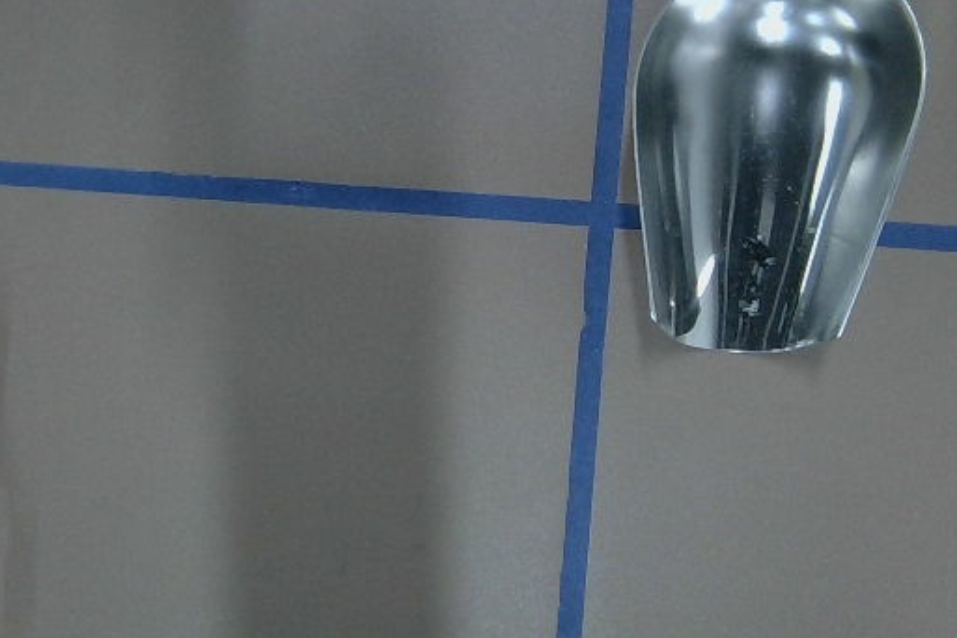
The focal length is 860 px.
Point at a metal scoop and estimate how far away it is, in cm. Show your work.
Position in the image: (782, 66)
Opposite edges: (638, 77), (924, 77)
Span in the image = 924 - 638 = 286 px
Physical span ≈ 9.3 cm
Depth = focal length × physical span / span in the image = 860 × 9.3 / 286 = 28.0 cm
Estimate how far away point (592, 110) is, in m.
0.34
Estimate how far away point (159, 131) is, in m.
0.35
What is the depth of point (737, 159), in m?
0.30
